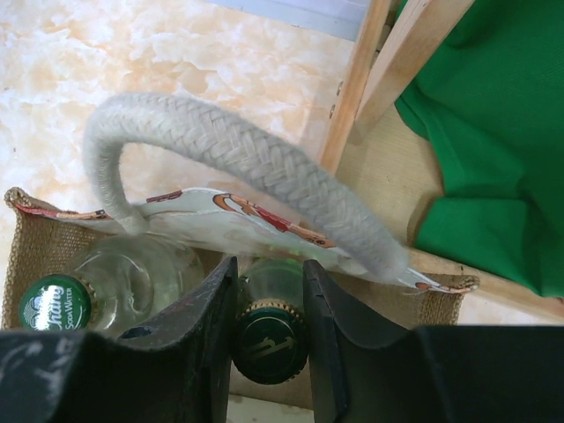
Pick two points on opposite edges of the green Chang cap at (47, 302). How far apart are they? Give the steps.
Physical size ≈ 2.5 cm
Edges: (20, 302), (91, 302)
Size in pixels = 91 - 20 = 71 px
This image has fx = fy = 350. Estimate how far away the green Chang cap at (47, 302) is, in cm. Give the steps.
Depth = focal length * physical size / size in pixels = 350 * 2.5 / 71 = 12.3 cm
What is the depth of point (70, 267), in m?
0.17
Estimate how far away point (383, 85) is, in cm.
21.0
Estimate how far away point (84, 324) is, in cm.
13.0
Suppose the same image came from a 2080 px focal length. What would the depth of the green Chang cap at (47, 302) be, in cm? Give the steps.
Depth = focal length * physical size / size in pixels = 2080 * 2.5 / 71 = 73.2 cm
